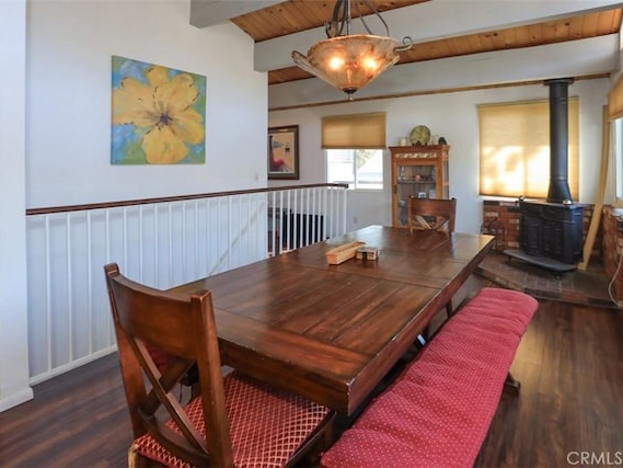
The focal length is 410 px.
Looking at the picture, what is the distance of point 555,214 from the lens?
183 inches

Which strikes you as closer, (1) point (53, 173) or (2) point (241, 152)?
(1) point (53, 173)

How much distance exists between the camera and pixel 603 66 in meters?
4.30

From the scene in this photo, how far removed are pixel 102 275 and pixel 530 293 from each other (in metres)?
3.94

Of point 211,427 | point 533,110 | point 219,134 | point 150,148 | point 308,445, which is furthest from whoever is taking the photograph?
point 533,110

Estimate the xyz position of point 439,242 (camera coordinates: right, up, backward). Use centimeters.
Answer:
(85, -6, -267)

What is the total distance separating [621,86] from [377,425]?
13.0 feet

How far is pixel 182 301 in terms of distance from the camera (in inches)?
35.9

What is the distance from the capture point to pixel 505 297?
2341 mm

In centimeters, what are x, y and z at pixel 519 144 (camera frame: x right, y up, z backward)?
(287, 124, -556)

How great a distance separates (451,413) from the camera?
127cm

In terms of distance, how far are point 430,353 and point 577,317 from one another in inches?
100

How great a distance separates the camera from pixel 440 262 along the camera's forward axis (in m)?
2.12

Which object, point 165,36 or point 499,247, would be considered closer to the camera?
point 165,36

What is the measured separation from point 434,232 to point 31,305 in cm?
290

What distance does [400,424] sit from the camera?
1218mm

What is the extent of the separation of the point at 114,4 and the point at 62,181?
1.46m

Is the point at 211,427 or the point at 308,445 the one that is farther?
the point at 308,445

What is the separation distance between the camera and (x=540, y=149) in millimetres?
5411

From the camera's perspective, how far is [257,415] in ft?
4.23

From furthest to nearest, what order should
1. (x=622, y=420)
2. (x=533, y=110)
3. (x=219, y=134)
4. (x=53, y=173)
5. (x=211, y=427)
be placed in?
(x=533, y=110)
(x=219, y=134)
(x=53, y=173)
(x=622, y=420)
(x=211, y=427)

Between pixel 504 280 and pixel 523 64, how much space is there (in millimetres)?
2515

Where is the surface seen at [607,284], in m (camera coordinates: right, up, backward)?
(3.05, -0.52, -4.15)
